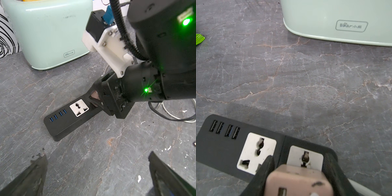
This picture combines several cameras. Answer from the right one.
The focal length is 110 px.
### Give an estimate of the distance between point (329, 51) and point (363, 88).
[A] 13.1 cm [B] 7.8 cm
[B]

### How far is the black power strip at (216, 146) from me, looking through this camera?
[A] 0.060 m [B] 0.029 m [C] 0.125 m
[C]

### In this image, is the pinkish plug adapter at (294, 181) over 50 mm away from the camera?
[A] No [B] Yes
[B]

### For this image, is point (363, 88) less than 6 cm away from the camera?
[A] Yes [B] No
[B]

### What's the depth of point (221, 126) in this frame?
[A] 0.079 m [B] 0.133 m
[B]

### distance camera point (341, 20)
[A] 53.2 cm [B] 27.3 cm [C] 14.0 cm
[C]

